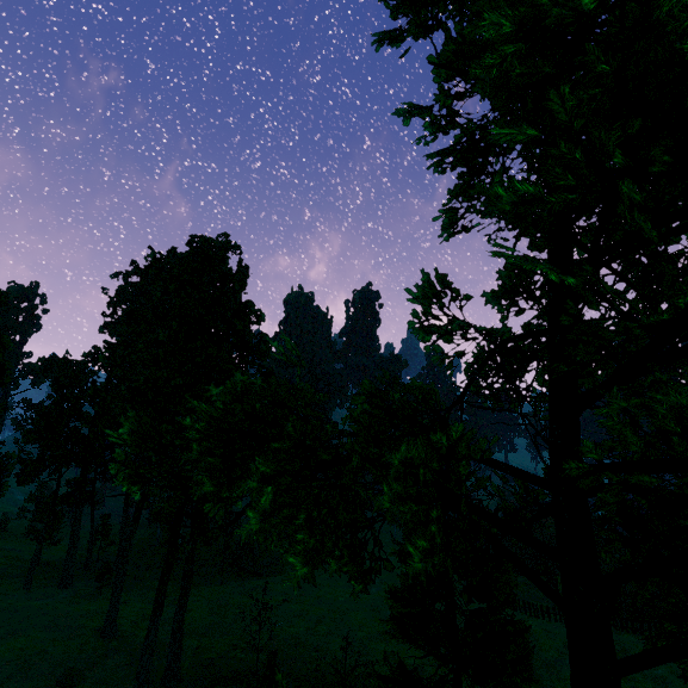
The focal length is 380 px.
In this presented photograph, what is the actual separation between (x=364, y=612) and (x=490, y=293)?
46629 millimetres

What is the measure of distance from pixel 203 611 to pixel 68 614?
40.5 feet

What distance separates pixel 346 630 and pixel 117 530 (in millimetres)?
52749

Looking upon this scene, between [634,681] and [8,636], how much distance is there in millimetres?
49148

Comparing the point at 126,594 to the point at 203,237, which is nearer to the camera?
the point at 203,237

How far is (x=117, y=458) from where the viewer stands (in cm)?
436

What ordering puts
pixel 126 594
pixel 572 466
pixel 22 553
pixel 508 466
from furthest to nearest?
pixel 22 553
pixel 126 594
pixel 508 466
pixel 572 466

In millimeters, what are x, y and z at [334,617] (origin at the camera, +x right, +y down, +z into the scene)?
(-987, 28674, 40193)

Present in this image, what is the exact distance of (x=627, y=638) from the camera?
33.5m

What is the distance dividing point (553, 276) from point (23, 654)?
44427 millimetres

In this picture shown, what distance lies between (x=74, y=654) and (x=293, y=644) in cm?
1749

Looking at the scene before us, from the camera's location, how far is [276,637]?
35.3 meters

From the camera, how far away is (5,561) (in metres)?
48.1

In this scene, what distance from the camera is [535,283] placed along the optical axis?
5.62 m

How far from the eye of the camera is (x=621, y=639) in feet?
109

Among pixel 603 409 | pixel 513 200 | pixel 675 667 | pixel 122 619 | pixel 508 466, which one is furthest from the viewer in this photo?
pixel 122 619

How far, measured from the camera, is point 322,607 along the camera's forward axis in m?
42.5

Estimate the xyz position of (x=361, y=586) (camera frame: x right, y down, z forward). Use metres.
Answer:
(0.22, 2.94, 4.66)

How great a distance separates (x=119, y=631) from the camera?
34.4 metres

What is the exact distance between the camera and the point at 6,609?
35426 mm

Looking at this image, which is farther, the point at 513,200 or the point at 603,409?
the point at 603,409

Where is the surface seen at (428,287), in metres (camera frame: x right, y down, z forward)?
(1.07, -0.72, 4.84)

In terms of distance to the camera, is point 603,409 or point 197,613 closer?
point 603,409
